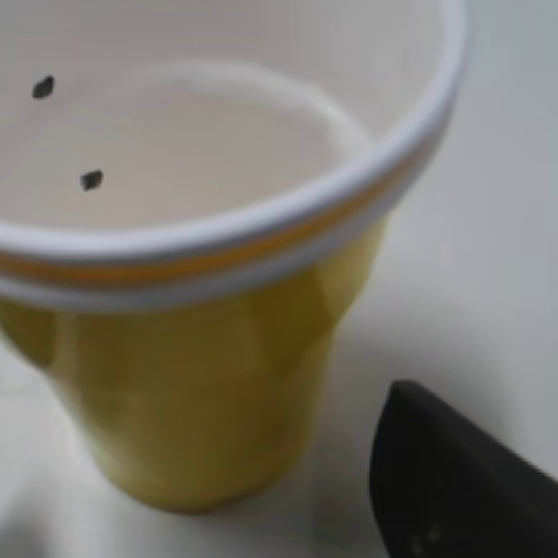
Query: In the gripper's camera frame: up or down to point at the cup seen at (174, 371)?
Result: Up, toward the cup seen at (174, 371).
Query: I want to know how far the cup seen at (174, 371) is from the camera. (in cm)
Result: Roughly 8.1 cm from the viewpoint.
